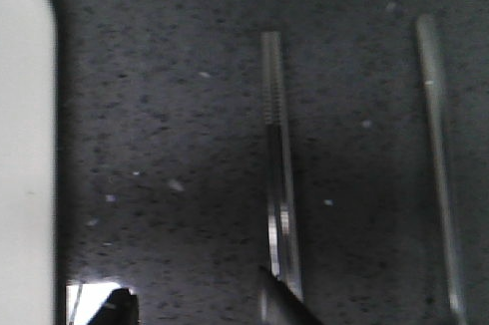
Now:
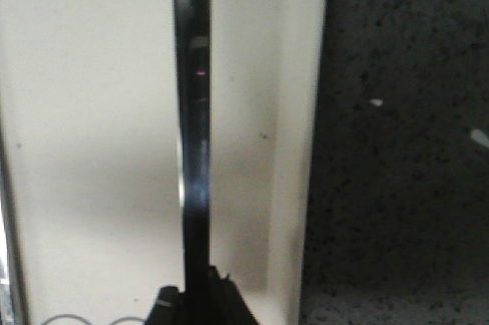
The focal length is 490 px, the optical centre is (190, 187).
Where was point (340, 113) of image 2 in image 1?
[83, 174]
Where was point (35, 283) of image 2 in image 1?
out of view
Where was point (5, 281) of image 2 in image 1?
out of view
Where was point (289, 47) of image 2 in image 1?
[41, 131]
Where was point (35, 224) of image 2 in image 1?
out of view
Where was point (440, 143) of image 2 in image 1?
[150, 192]
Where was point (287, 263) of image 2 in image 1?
[48, 282]
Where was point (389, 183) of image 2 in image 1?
[121, 221]
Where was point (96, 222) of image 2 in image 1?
out of view
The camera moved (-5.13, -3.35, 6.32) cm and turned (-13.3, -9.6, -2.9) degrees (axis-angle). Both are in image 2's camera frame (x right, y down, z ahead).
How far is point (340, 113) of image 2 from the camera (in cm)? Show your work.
Same point in image 1: (83, 174)
Lens distortion: small
Without the rotation = (83, 174) rotated by (13.3, 9.6, 2.9) degrees = (169, 55)
Shift in x = 169 − 340 = -171 px
Pixels from centre = 169 − 190 = -21 px
Depth = (focal length × move right − pixels from centre × move ahead) ÷ shift = (490 × (-5.13) − (-21) × 6.32) ÷ (-171) = (-2513.7 − (-132.72)) ÷ (-171) = -2380.98 ÷ (-171) = 13.9 cm
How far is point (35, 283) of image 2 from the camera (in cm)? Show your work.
Same point in image 1: out of view, so can't triangulate
Depth ≈ 16.2 cm
